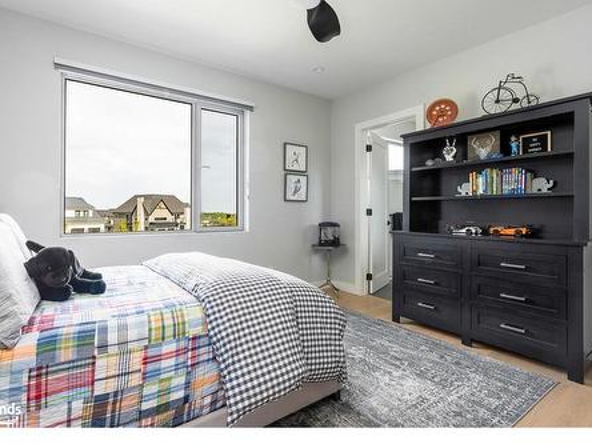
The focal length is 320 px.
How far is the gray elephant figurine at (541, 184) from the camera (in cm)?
248.4
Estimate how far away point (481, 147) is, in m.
2.695
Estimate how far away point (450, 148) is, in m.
2.877
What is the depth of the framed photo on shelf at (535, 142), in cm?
240.8
